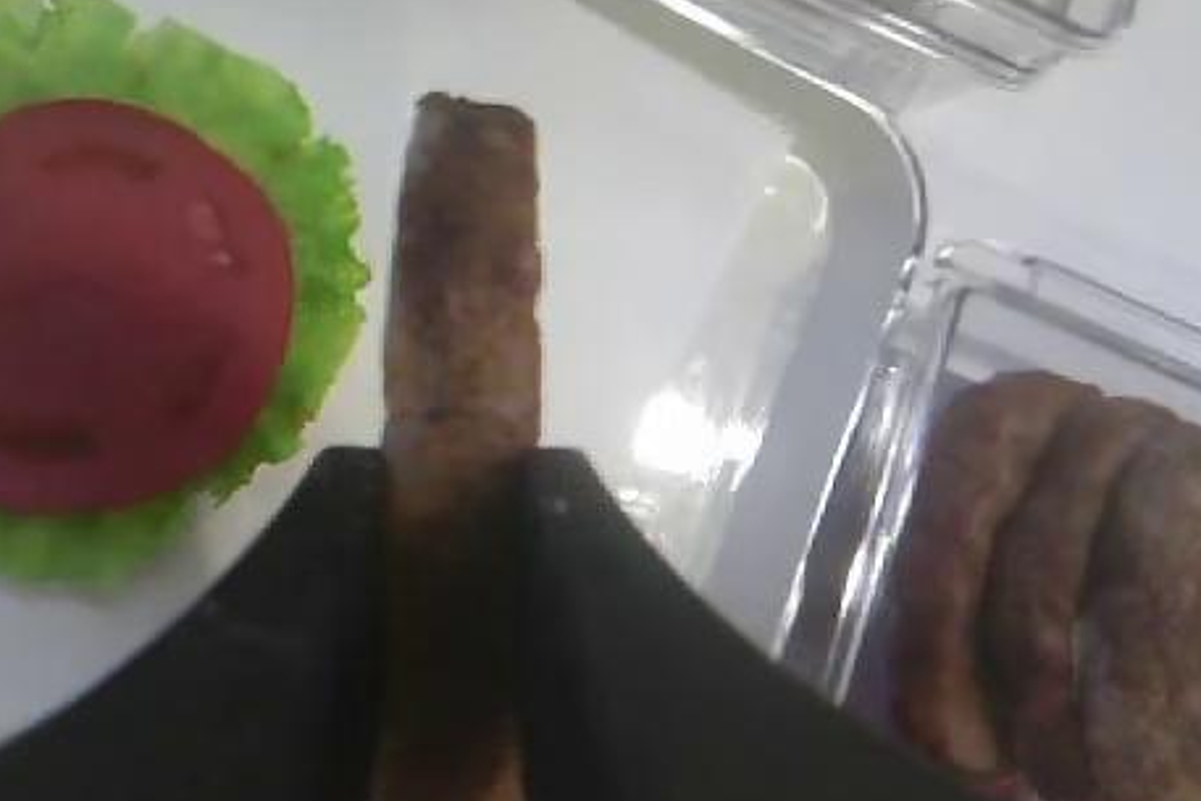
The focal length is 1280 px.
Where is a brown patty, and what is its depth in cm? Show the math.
Location: (1031, 610)
Endpoints: (1040, 794), (1093, 401)
Size in pixels = sqrt((1093 - 1040)^2 + (794 - 401)^2) = 397 px
True size: about 8.4 cm
Depth = focal length * true size / size in pixels = 1280 * 8.4 / 397 = 27.1 cm
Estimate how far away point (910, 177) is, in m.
0.302
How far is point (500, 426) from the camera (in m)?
0.115
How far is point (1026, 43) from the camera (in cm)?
27.6
